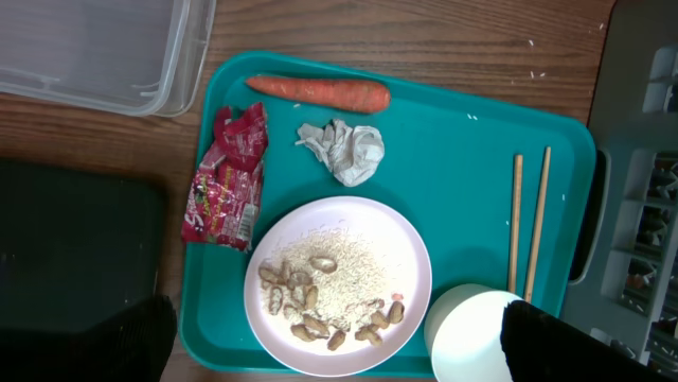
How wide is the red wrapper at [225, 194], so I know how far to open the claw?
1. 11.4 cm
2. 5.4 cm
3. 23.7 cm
2
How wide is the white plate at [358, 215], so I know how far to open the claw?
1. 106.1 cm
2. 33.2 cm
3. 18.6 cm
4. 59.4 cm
3
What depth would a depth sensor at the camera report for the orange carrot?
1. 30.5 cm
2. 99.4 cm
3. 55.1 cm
1
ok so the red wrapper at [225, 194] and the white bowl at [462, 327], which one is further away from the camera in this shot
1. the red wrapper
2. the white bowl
2
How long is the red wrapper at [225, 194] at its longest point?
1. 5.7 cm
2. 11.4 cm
2
